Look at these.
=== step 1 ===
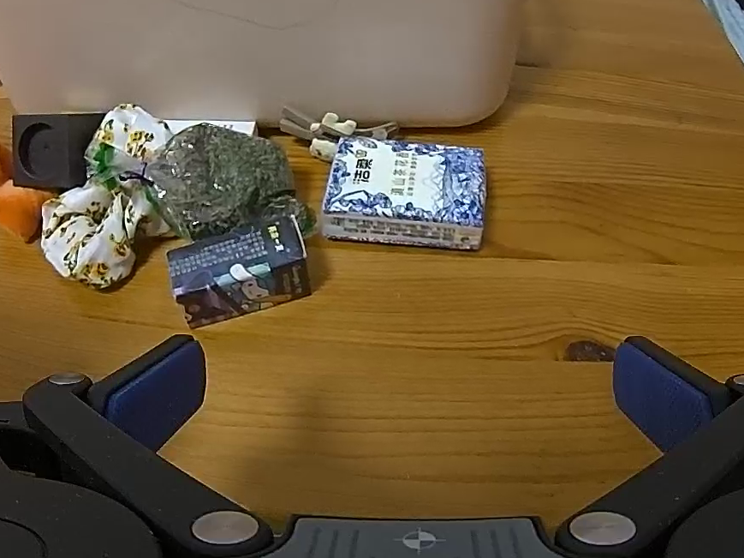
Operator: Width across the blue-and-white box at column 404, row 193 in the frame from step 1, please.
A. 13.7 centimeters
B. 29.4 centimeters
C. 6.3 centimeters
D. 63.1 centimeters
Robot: C.
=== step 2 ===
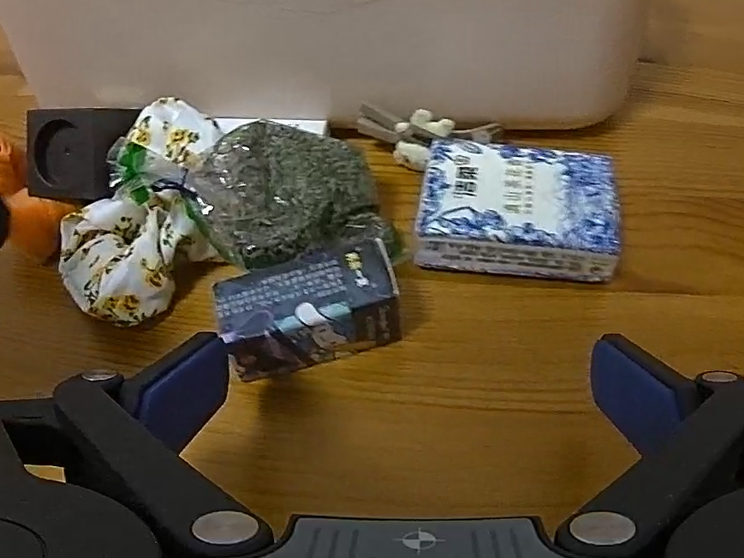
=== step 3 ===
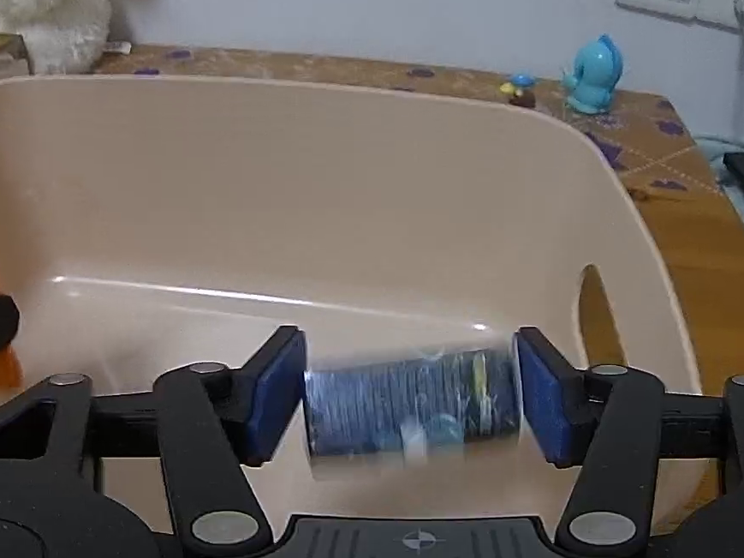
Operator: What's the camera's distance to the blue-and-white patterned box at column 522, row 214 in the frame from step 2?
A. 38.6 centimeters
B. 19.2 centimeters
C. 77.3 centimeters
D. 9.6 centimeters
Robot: B.
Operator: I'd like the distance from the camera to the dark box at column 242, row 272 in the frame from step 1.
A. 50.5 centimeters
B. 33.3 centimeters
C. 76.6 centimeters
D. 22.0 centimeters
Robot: D.
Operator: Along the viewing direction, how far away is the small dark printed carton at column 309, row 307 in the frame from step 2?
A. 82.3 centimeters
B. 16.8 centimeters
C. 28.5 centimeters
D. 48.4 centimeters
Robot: B.
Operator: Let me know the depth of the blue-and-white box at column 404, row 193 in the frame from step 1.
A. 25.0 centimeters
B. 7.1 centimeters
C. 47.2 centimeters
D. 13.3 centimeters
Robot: A.
